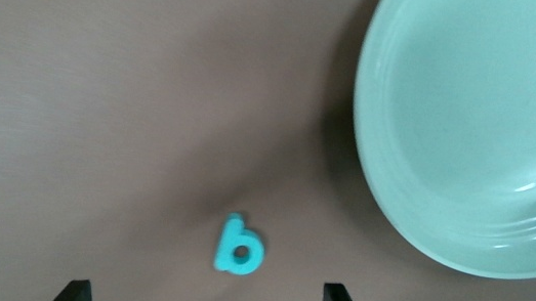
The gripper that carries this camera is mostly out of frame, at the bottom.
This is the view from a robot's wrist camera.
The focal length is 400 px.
### How far is the green plate at (465,96) from where the fingertips are (mm)?
163

